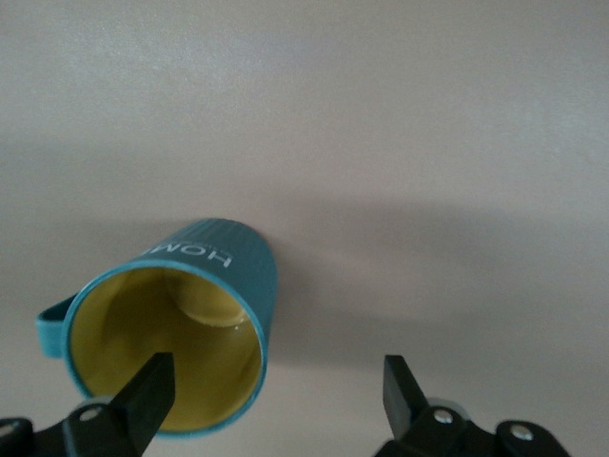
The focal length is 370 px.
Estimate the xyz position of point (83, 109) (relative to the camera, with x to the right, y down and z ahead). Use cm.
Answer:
(-13.4, -7.2, 21.8)

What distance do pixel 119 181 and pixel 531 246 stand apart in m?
0.27

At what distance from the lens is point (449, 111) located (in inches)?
8.56

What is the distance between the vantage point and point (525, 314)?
0.813ft

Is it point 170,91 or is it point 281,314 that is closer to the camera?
point 170,91

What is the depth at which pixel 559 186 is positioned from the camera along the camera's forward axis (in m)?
0.23

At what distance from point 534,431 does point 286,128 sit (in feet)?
0.60

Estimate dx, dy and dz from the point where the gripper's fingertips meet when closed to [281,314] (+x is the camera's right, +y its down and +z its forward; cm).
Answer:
(-0.7, -0.3, 8.4)

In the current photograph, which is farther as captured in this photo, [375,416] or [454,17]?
[375,416]

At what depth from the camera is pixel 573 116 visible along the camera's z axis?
21.8 cm

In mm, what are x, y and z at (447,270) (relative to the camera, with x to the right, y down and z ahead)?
(92, 27, 241)

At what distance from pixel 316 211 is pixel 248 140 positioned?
60 millimetres

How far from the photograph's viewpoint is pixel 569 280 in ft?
0.79

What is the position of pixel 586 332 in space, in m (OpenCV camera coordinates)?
(0.192, 0.071, 0.251)

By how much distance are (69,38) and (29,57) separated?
1.07 inches

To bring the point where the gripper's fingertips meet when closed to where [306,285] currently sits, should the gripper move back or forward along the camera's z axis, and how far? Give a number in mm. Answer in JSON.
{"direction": "forward", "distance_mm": 79}

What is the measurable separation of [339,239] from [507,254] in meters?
0.11

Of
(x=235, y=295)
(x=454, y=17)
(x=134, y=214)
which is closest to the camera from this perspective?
(x=235, y=295)

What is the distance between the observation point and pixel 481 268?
0.24m

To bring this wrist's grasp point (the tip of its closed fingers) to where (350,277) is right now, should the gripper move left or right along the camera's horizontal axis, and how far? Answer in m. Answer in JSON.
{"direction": "right", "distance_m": 0.039}

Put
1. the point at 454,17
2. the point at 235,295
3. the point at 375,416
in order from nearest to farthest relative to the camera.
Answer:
the point at 235,295, the point at 454,17, the point at 375,416

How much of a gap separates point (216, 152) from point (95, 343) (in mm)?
121

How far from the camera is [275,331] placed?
0.824 ft

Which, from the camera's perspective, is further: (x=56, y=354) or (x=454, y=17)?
(x=454, y=17)

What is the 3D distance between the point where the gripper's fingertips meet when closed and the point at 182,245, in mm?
71

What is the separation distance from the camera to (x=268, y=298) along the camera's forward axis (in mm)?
188

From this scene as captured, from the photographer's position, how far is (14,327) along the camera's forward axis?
0.25 meters
